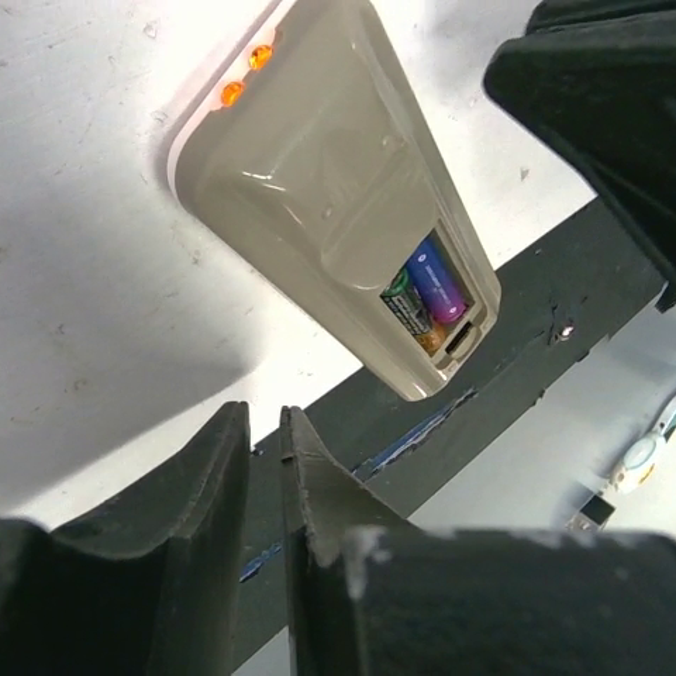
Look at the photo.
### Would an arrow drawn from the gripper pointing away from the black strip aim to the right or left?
Left

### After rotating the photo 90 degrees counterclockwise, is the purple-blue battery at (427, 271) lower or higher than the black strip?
Lower

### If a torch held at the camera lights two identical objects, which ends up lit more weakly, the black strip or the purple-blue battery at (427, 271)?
The black strip

